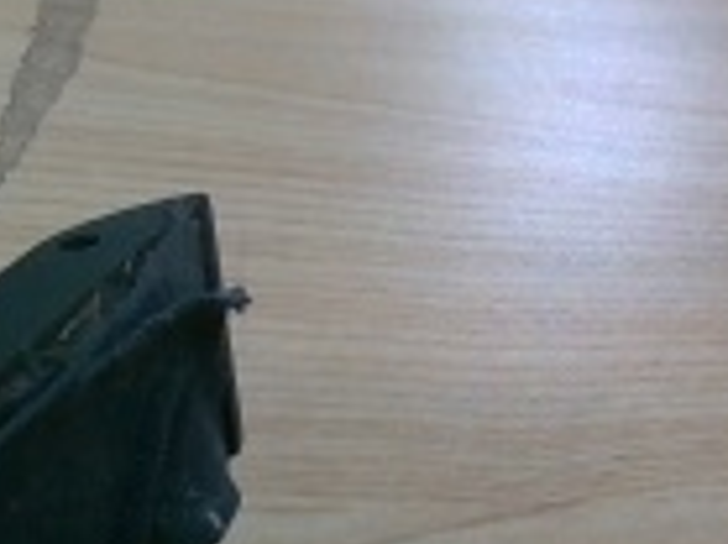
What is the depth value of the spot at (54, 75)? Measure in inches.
about 7.9 inches

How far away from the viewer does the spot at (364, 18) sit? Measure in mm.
about 224 millimetres

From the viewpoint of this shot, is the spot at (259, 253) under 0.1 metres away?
no

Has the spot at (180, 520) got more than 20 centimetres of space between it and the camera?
no

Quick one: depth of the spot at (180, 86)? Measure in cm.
about 20.3 centimetres

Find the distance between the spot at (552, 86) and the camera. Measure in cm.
about 21.3 centimetres

